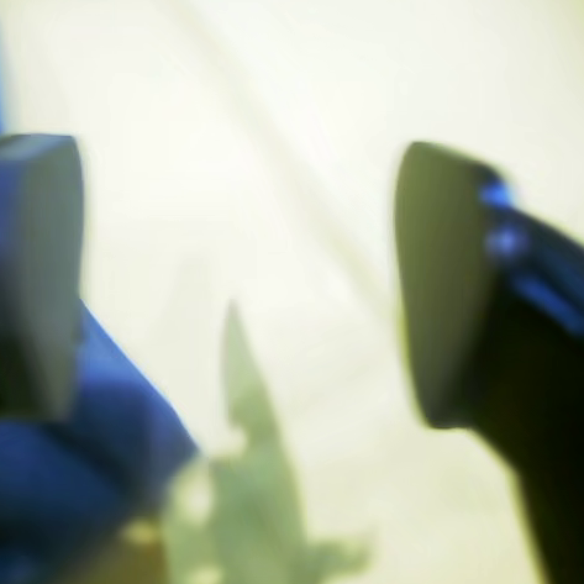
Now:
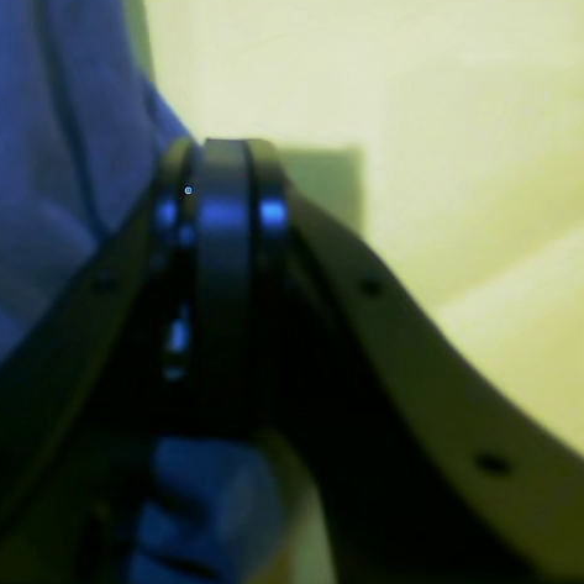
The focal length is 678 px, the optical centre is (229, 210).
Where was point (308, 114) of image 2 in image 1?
[198, 363]
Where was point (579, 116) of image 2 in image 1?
[323, 363]
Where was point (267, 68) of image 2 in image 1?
[178, 340]
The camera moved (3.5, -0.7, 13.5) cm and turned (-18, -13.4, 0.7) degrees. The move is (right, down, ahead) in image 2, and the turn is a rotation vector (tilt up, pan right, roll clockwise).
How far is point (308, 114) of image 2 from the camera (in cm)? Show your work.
Same point in image 1: (198, 363)
Lens distortion: small
Without the rotation = (198, 363) rotated by (18, 13.4, -0.7) degrees = (359, 146)
Parallax in x = 359 - 308 = 51 px
Pixels from centre = 359 - 229 = 130 px
Depth = (focal length · move right - pixels from centre · move ahead) / parallax = (678 · 3.5 - 130 · 13.5) / 51 = (2373 - 1755) / 51 = 618 / 51 = 12.1 cm
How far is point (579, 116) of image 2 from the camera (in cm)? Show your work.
Same point in image 1: (323, 363)
Lens distortion: small
Without the rotation = (323, 363) rotated by (18, 13.4, -0.7) degrees = (491, 147)
Parallax in x = 491 - 579 = -88 px
Pixels from centre = 491 - 229 = 262 px
Depth = (focal length · move right - pixels from centre · move ahead) / parallax = (678 · 3.5 - 262 · 13.5) / (-88) = (2373 - 3537) / (-88) = -1164 / (-88) = 13.2 cm
